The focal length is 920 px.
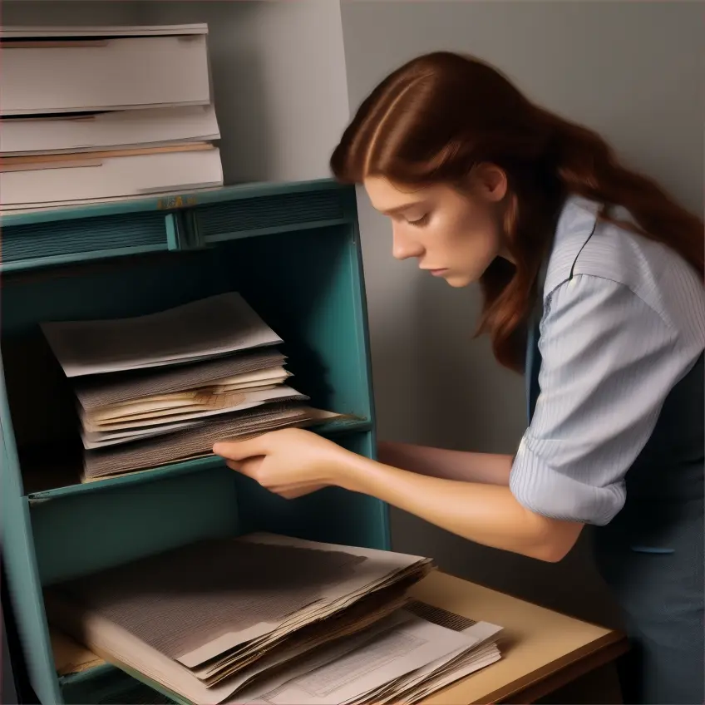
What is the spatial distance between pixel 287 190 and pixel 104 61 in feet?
1.00

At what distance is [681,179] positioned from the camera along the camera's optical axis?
4.74 feet

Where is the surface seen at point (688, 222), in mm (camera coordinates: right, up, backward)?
(417, 161, -1137)

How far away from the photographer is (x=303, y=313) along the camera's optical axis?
1351 millimetres

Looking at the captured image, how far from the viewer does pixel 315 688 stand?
105 centimetres

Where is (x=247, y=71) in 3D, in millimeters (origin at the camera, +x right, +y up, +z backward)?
(-173, 461, -1509)

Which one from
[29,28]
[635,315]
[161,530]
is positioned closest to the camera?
[635,315]

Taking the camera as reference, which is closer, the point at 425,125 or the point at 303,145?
the point at 425,125

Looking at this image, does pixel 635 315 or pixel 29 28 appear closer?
pixel 635 315

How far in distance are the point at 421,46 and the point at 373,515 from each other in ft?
2.37

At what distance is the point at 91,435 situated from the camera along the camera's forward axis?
110cm

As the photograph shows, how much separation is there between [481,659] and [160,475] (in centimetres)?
45

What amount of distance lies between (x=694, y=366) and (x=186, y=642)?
2.18 ft

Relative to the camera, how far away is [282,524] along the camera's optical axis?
56.5 inches

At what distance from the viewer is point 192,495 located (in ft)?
4.71

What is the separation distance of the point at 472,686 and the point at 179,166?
76 cm

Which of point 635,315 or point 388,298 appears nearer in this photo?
point 635,315

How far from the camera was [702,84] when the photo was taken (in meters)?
1.42

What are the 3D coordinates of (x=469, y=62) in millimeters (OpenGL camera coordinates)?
(131, 326, -1032)

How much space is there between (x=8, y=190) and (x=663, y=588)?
3.10 feet

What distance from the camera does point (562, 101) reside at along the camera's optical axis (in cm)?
146

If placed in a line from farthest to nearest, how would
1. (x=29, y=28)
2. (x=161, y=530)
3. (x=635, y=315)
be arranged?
(x=161, y=530)
(x=29, y=28)
(x=635, y=315)

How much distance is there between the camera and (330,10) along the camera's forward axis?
1.36 m
